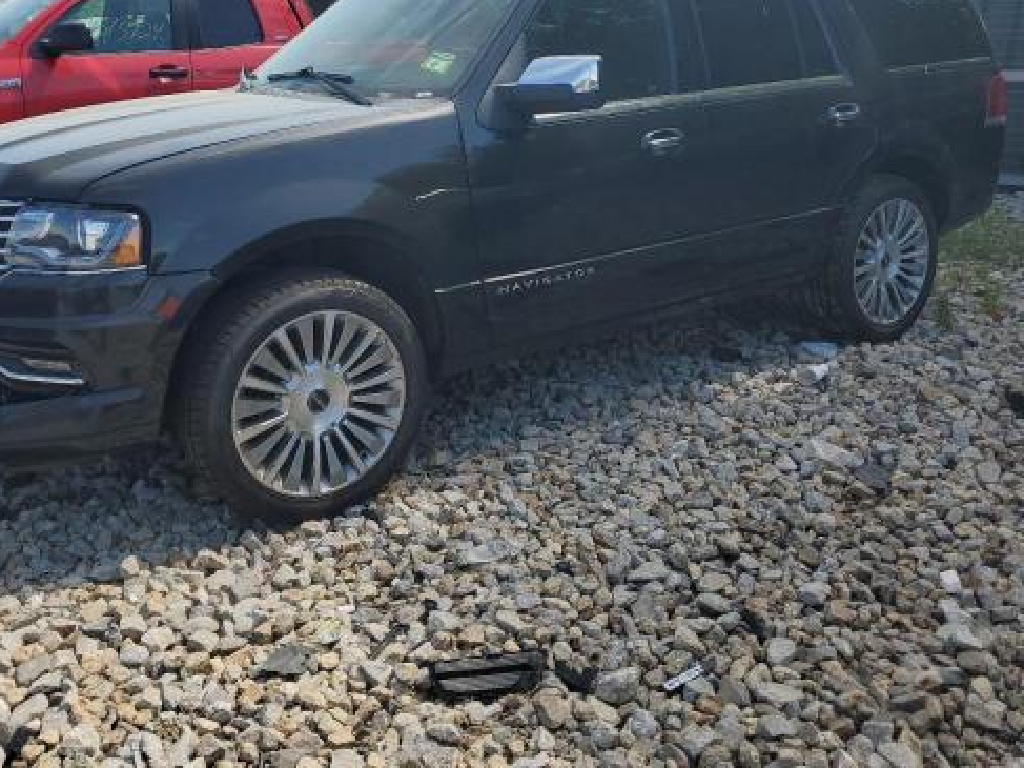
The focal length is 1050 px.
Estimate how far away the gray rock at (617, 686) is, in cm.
285.4
